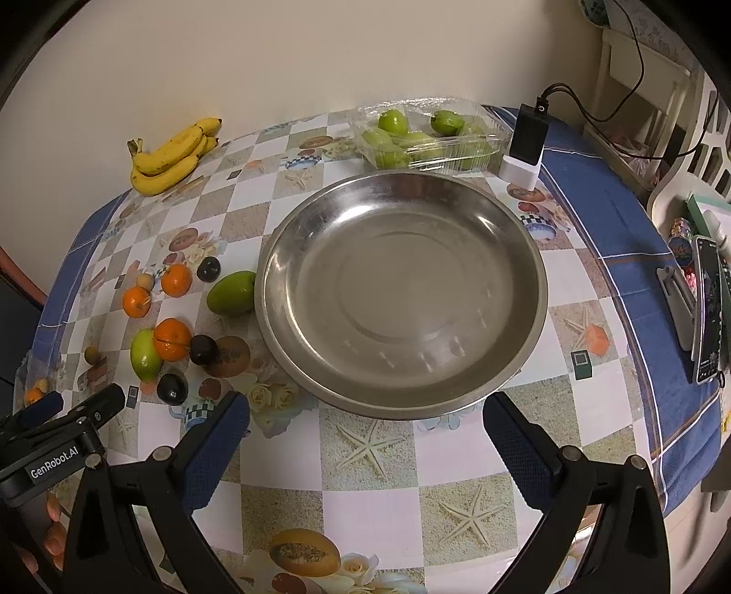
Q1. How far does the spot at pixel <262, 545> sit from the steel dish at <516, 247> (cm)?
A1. 32.1 centimeters.

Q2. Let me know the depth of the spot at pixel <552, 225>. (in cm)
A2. 25.0 centimeters.

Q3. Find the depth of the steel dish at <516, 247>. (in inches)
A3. 8.5 inches.

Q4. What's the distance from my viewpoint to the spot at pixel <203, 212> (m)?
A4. 0.333 meters.

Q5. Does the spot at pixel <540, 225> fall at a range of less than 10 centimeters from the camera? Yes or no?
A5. No.

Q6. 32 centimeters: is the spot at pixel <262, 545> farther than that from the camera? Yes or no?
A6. No.

